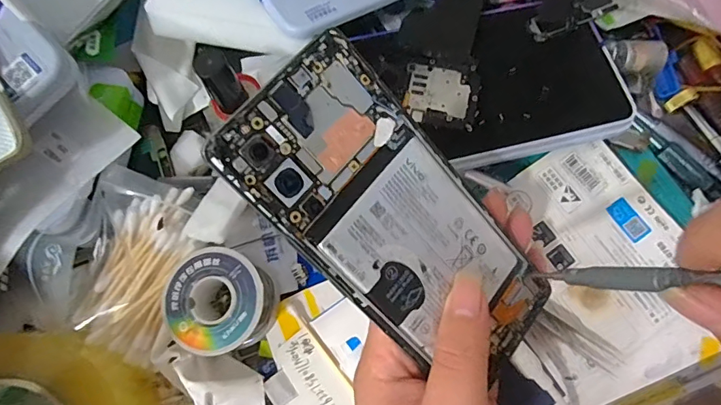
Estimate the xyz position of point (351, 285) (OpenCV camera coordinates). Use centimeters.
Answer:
(-0.4, 3.3, 18.6)

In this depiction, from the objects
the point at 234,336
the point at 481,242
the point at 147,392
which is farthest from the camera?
the point at 147,392

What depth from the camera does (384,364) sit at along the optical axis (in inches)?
7.83

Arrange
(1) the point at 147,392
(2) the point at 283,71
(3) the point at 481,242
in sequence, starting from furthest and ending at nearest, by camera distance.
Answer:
(1) the point at 147,392 > (3) the point at 481,242 > (2) the point at 283,71

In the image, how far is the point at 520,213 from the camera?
232 mm

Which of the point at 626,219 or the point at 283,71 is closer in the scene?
the point at 283,71

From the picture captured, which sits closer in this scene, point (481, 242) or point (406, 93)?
point (481, 242)

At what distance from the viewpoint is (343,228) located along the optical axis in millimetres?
184

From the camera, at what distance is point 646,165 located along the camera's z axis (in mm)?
288

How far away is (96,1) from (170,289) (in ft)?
0.574

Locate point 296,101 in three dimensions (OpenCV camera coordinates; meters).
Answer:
(-0.024, -0.038, 0.177)

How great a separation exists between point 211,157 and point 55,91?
123 millimetres

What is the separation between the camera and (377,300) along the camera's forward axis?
191 mm

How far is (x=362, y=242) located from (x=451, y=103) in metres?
0.131

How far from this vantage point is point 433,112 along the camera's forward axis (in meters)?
0.278

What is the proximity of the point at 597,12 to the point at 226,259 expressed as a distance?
0.268 metres

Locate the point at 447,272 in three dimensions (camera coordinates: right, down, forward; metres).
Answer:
(0.038, 0.031, 0.205)

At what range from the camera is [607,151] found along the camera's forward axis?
281 millimetres

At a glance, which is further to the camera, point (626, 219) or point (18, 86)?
point (626, 219)

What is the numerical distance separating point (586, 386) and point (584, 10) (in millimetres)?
226

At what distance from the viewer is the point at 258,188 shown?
6.78 inches

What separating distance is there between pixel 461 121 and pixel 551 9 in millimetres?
100

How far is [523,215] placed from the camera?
0.763ft
